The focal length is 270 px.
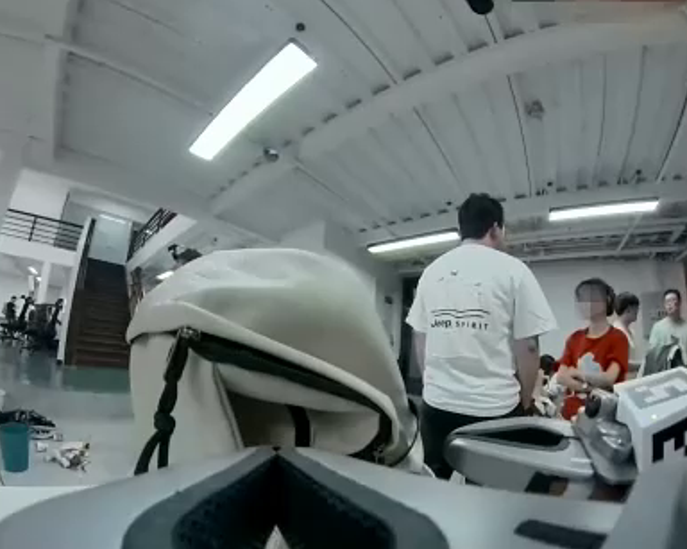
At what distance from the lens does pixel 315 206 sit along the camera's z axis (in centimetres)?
346.3

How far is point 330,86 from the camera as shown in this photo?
6.024 feet

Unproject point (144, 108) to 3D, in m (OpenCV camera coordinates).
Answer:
(-1.530, -1.477, 1.727)

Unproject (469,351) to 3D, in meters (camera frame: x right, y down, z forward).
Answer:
(0.481, 0.271, 0.987)

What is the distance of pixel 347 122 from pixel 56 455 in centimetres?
328.2

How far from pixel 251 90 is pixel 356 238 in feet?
9.680

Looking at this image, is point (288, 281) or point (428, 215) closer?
point (288, 281)

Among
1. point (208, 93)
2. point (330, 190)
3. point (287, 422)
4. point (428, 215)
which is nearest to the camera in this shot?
point (287, 422)

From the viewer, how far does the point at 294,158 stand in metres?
2.323

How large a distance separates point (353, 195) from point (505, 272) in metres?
2.482

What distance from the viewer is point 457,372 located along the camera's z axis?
3.294 ft

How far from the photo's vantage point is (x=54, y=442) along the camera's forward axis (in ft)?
3.301

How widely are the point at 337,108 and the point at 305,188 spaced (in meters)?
1.167

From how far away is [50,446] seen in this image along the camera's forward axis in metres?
0.955

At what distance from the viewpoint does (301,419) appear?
0.171 meters

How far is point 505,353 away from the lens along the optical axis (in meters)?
0.955

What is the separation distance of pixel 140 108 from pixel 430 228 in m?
3.418

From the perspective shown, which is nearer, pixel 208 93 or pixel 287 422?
pixel 287 422

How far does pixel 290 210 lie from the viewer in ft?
11.572

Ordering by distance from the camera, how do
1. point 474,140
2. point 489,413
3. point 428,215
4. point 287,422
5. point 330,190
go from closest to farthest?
1. point 287,422
2. point 489,413
3. point 474,140
4. point 330,190
5. point 428,215

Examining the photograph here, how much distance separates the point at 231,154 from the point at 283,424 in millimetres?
2844

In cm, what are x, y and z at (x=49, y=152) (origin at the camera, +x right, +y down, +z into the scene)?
(-268.0, -136.7, 159.1)

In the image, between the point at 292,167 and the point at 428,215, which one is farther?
the point at 428,215
